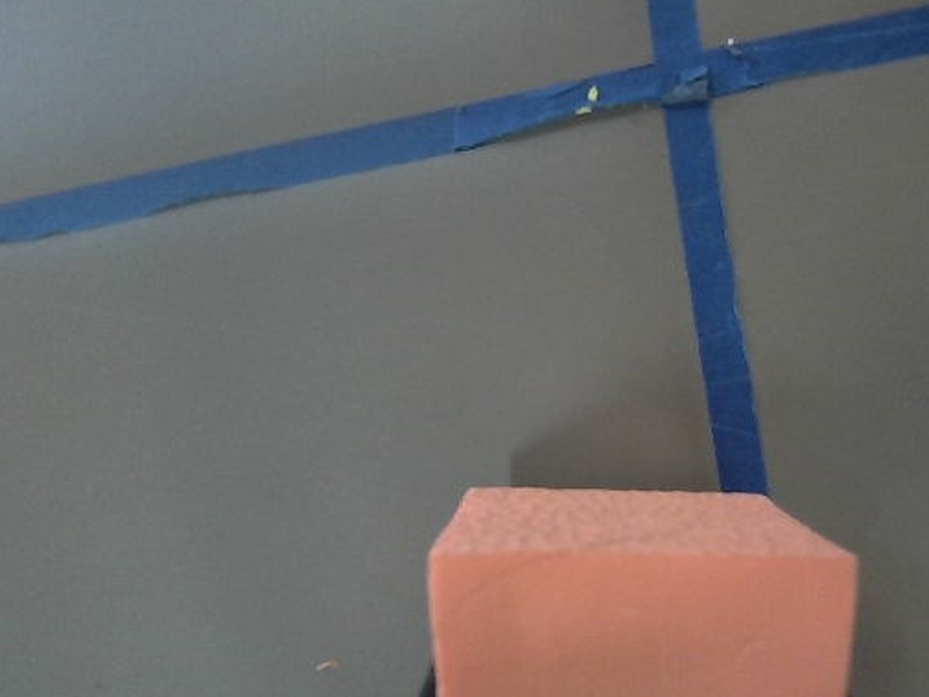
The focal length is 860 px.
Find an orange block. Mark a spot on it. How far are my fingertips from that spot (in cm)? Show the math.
Where the fingertips would meet: at (622, 689), depth ≈ 16.0 cm
Orange block: at (642, 646), depth ≈ 12.0 cm
Ahead = object depth − fingertip depth = 12.0 − 16.0 = -4.0 cm
Right of the fingertips ≈ 0.0 cm
Down from the fingertips ≈ -2.1 cm
Total distance = √(ahead² + right² + down²) = √((-4.0)² + 0.0² + (-2.1)²) = 4.5 cm
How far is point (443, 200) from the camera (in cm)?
18.8
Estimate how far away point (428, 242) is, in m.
0.189
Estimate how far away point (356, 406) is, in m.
0.193
